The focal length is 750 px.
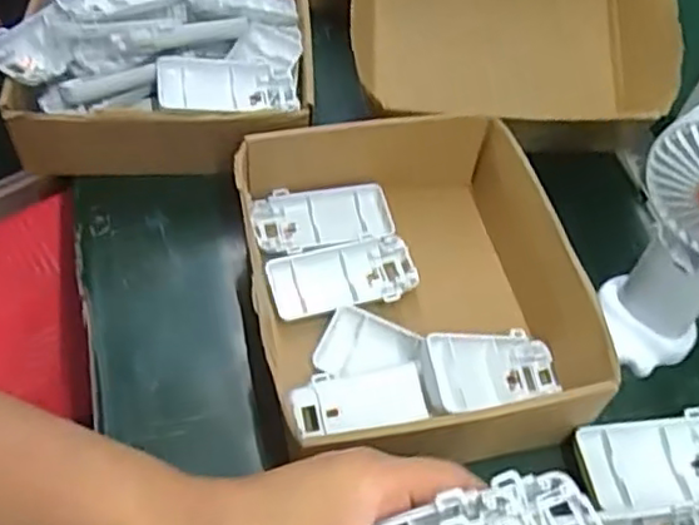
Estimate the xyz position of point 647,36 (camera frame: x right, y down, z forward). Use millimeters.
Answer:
(226, -172, 574)

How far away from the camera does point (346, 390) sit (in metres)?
0.445

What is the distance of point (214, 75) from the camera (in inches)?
20.26

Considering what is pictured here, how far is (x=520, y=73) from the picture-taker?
62.4 cm

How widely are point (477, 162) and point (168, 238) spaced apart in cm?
22.4

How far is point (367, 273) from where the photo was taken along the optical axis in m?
0.509

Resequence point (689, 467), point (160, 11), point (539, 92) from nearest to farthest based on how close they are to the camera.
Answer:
point (689, 467)
point (160, 11)
point (539, 92)

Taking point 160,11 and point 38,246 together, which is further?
point 38,246

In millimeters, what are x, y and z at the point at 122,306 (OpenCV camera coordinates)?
(-149, 28, 487)

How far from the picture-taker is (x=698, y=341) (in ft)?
1.640

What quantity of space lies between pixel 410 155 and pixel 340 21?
20.5 cm

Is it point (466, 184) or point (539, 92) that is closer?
point (466, 184)

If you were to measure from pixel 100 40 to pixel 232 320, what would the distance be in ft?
0.714

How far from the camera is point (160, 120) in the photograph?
48.5 cm

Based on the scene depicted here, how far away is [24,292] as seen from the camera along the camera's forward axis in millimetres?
774

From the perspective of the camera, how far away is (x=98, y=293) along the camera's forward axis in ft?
1.609

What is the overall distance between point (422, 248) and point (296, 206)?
0.108 meters

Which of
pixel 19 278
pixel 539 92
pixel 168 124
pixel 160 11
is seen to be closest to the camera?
pixel 168 124

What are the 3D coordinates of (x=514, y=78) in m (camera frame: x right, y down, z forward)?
(0.137, -0.154, 0.626)

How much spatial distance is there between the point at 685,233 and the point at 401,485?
22.2 centimetres

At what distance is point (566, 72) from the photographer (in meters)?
0.614

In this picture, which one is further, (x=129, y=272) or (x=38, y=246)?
(x=38, y=246)

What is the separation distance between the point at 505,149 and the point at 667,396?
0.609 feet
